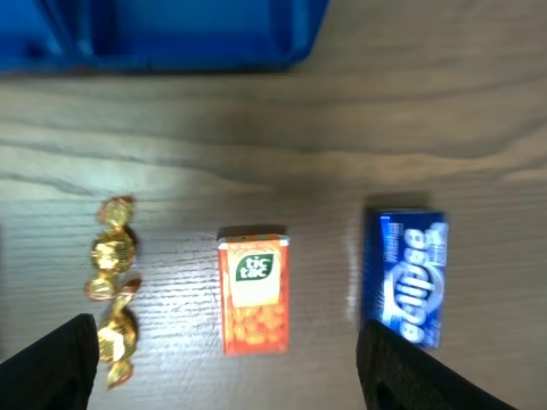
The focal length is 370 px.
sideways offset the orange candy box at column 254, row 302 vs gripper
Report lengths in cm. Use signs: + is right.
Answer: 1.3
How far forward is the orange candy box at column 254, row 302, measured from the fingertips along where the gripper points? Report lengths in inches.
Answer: 3.4
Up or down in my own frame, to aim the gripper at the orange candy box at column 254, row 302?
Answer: down
